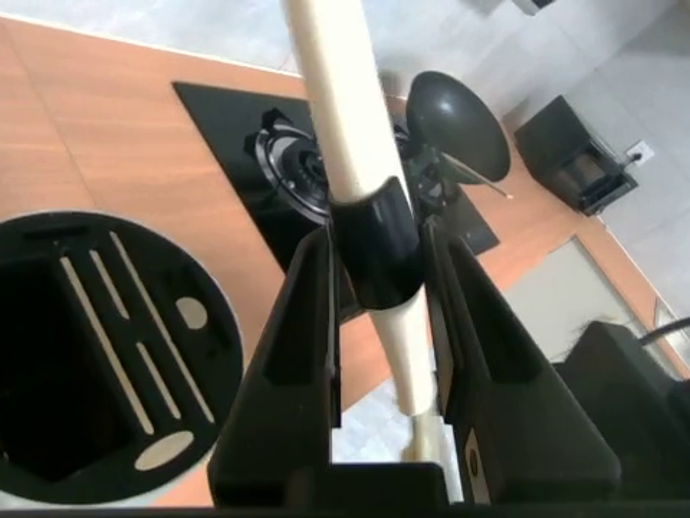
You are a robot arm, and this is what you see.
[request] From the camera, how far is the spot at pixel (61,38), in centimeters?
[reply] 57.3
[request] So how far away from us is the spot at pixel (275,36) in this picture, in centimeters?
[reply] 86.1
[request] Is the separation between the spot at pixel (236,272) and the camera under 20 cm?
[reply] nope
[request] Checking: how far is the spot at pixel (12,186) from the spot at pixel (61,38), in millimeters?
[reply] 254
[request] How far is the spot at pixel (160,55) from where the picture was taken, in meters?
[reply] 0.698
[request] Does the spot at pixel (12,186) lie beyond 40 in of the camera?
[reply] nope
